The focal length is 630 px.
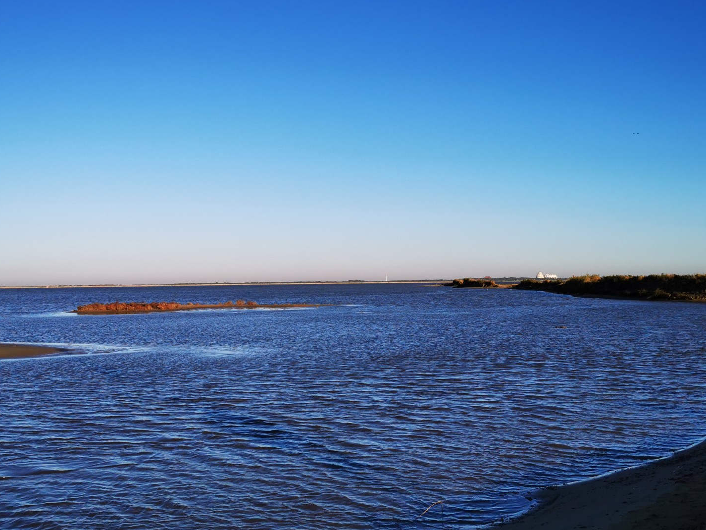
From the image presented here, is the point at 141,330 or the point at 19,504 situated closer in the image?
the point at 19,504

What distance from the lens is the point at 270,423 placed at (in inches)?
617

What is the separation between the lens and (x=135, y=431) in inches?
584

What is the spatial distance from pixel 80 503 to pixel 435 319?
51.1 meters

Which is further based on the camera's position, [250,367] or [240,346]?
[240,346]

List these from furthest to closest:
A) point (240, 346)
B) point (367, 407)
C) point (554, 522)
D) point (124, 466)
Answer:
point (240, 346), point (367, 407), point (124, 466), point (554, 522)

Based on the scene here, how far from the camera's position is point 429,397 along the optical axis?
19.2 metres

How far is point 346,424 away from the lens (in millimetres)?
15617

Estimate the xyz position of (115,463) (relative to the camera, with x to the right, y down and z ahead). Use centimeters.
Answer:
(-469, 393, 1219)

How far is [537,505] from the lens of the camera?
10.1m

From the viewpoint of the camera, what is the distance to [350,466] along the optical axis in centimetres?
1211

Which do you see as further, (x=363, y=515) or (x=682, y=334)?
(x=682, y=334)

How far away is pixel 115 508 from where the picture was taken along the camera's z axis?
9.83 metres

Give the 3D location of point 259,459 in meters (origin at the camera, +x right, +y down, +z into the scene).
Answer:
(-1.87, 3.86, 12.46)

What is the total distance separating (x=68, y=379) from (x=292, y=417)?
1163 cm

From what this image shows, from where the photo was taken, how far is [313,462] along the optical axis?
12281 mm

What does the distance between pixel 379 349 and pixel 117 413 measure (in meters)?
18.2

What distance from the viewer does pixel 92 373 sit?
81.5 ft

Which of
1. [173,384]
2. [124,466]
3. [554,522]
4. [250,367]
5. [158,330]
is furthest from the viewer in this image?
[158,330]

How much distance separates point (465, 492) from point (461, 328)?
1458 inches

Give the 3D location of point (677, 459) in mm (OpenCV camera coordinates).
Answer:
(5916, 3576, 12191)

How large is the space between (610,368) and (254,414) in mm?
15441

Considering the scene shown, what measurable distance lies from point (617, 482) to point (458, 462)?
278 centimetres
